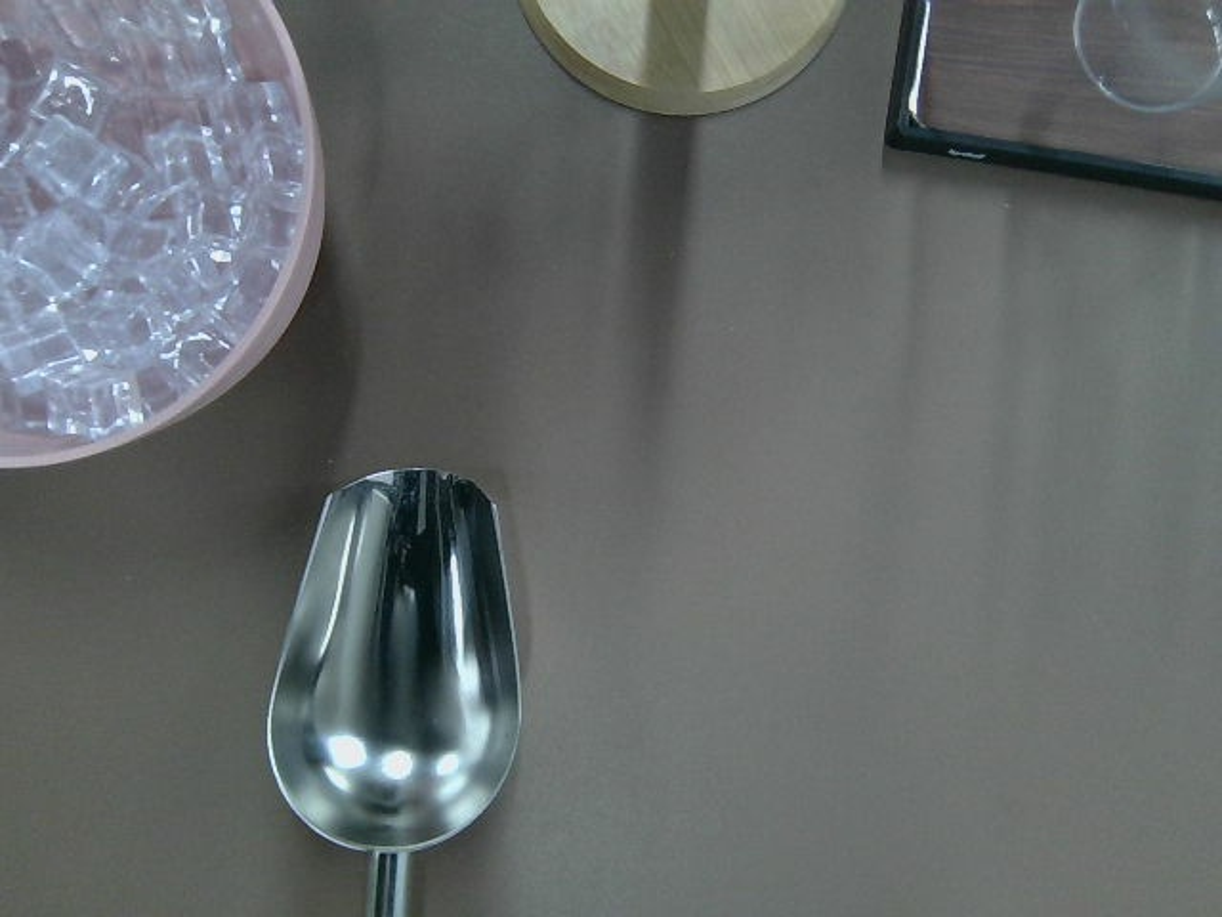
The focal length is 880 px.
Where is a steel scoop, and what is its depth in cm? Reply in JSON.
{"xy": [390, 671], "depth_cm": 35.5}
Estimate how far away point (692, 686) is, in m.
0.388
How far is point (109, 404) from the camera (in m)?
0.307
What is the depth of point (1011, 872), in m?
0.391
